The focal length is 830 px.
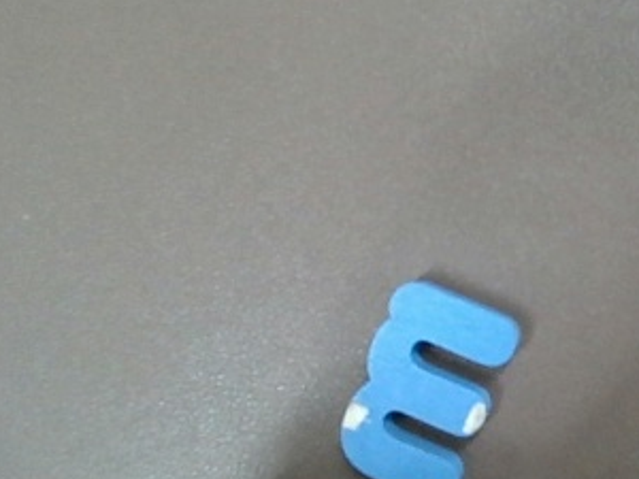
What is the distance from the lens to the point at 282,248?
16.3 cm

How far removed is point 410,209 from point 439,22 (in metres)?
0.035

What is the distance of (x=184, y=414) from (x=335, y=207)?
0.168ft

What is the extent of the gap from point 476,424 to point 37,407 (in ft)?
0.299

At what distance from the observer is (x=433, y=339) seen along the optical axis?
0.482 ft

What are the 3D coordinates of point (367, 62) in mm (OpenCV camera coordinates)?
(10, -33, 158)

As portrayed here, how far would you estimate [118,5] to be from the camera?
0.174m

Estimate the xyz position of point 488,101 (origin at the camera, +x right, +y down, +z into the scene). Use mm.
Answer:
(31, -26, 151)

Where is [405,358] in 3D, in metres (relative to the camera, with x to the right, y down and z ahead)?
(0.016, 0.022, 0.148)

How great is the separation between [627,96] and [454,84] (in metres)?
0.032

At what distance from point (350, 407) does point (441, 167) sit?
0.156 ft

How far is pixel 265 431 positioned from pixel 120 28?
8.4 cm

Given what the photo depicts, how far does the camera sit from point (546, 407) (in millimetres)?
148

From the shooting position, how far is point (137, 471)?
0.173 metres

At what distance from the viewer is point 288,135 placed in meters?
0.163

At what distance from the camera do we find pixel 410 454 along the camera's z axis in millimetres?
148

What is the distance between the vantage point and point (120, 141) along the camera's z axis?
0.174 metres

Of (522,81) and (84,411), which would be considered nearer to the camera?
(522,81)

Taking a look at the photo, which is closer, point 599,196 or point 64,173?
point 599,196

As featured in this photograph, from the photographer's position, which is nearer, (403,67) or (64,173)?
(403,67)

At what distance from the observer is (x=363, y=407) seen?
151mm
